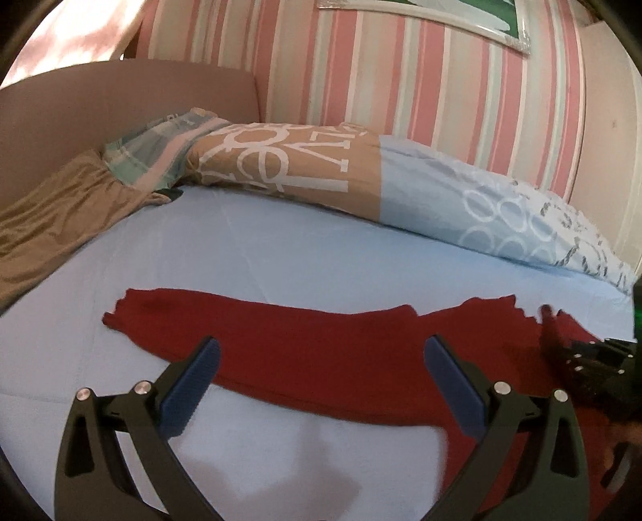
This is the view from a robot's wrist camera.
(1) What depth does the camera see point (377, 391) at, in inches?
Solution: 7.7in
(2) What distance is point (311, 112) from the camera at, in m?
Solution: 1.315m
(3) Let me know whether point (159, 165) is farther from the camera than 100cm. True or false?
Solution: false
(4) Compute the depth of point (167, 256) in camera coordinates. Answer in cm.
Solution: 34.8cm
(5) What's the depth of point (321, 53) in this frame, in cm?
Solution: 108.9cm
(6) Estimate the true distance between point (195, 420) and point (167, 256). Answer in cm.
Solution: 28.2cm
